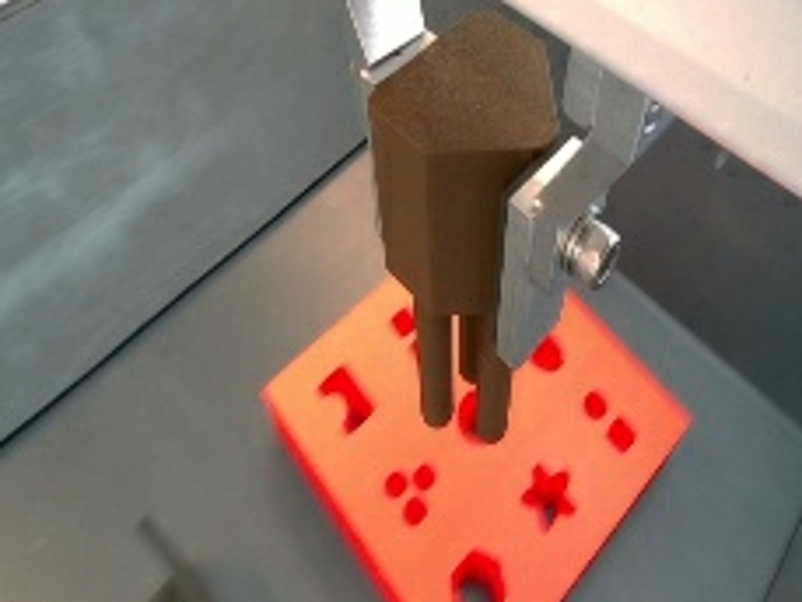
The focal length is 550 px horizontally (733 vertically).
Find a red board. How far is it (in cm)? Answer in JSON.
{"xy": [471, 544], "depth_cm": 37.0}
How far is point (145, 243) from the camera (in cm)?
48.5
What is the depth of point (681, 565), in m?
0.420
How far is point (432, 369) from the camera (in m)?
0.170
